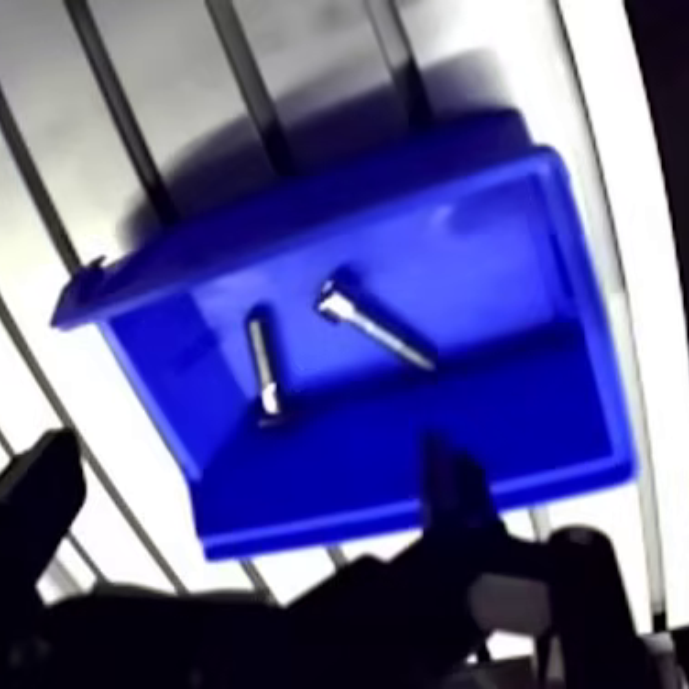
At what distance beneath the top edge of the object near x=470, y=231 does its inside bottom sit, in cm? 7 centimetres
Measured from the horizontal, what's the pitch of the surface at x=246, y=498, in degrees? 85 degrees
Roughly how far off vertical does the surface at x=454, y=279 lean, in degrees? 89 degrees
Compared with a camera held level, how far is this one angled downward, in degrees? 58 degrees
